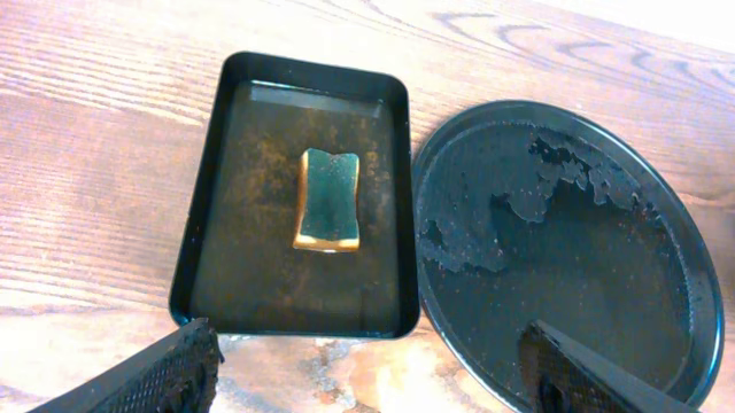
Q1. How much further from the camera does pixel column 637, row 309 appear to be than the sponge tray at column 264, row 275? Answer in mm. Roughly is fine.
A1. Approx. 71 mm.

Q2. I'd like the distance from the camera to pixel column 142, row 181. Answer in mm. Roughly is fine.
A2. Approx. 331 mm.

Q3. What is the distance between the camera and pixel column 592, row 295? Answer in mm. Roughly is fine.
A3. Approx. 383 mm.

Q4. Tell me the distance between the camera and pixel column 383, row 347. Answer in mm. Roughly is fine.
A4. Approx. 316 mm.

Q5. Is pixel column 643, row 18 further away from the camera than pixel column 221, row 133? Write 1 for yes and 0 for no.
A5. 1

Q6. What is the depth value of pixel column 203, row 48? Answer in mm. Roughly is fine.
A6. Approx. 408 mm.

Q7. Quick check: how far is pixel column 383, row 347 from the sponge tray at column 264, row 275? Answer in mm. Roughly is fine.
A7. Approx. 117 mm.

